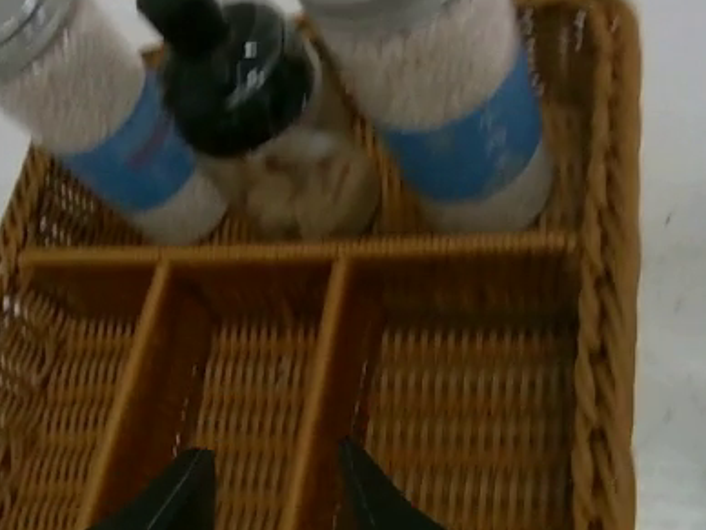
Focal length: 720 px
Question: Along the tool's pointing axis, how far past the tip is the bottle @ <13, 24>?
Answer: 0.174 meters.

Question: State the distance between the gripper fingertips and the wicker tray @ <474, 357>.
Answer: 0.168 meters.

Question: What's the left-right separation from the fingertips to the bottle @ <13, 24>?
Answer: 0.095 meters to the left.

